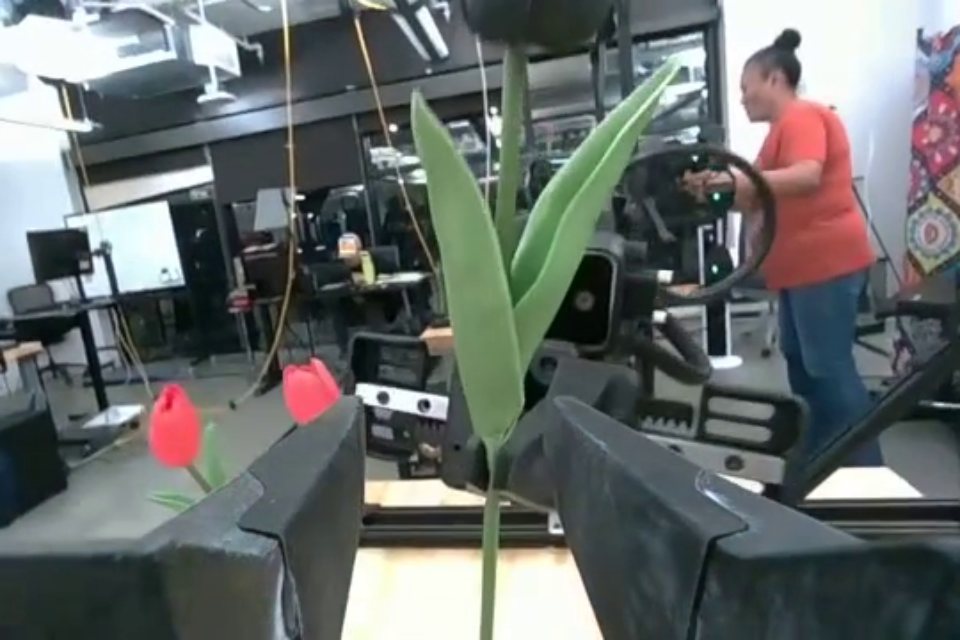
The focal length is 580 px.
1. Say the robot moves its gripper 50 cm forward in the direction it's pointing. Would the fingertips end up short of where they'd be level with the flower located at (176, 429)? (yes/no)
No.
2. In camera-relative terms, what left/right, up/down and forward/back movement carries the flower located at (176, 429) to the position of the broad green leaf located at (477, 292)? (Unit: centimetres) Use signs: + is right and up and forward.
[15.4, 7.1, -21.2]
